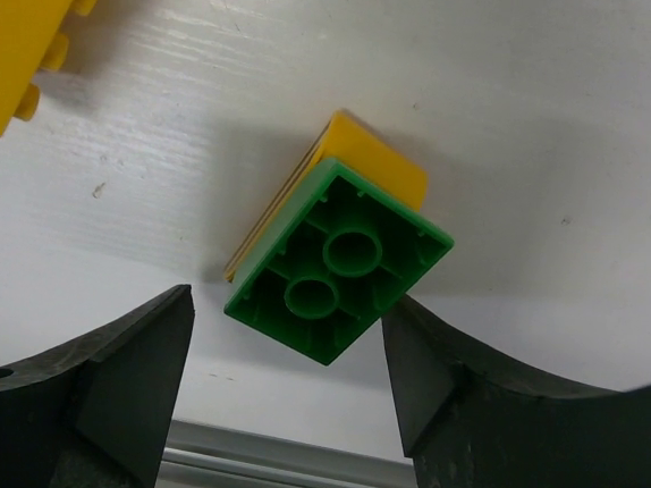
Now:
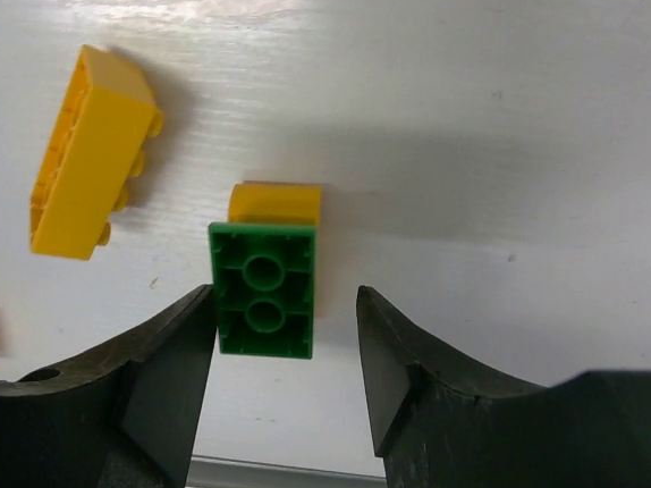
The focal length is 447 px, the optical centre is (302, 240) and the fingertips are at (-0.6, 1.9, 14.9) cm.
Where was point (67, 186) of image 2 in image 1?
out of view
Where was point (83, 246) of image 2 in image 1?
out of view
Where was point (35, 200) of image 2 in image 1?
out of view
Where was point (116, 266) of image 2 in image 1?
[44, 156]
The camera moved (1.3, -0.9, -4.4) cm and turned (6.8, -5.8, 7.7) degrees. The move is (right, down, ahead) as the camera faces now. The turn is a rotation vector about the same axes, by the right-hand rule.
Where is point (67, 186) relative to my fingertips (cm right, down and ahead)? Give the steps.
Match in image 1: out of view, so can't triangulate
Depth ≈ 13.8 cm
Right of the camera = (x − centre x) × depth / focal length = (67 − 302) × 13.8 / 447 = -7.3 cm
Down from the camera = (y − centre y) × depth / focal length = (186 − 240) × 13.8 / 447 = -1.7 cm
From the fingertips = (right, down, depth) − fingertips = (-7.3, -1.7, 13.8) − (-0.6, 1.9, 14.9) = (-6.7, -3.6, -1.1) cm
Is that point where the fingertips would close? no
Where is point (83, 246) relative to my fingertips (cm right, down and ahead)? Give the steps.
Match in image 1: out of view, so can't triangulate
Depth ≈ 15.3 cm
Right of the camera = (x − centre x) × depth / focal length = (83 − 302) × 15.3 / 447 = -7.5 cm
Down from the camera = (y − centre y) × depth / focal length = (246 − 240) × 15.3 / 447 = 0.2 cm
From the fingertips = (right, down, depth) − fingertips = (-7.5, 0.2, 15.3) − (-0.6, 1.9, 14.9) = (-6.9, -1.7, 0.4) cm
Is that point where the fingertips would close? no
